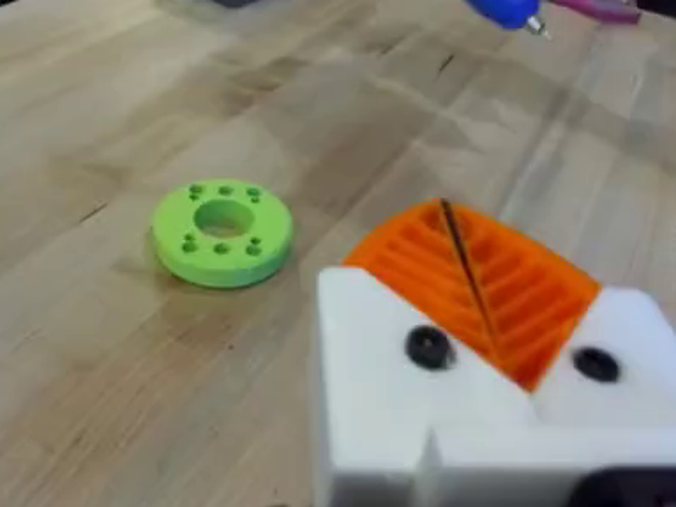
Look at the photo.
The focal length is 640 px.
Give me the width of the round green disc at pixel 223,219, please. ~8.6 centimeters.
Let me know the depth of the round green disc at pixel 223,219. ~42.8 centimeters.
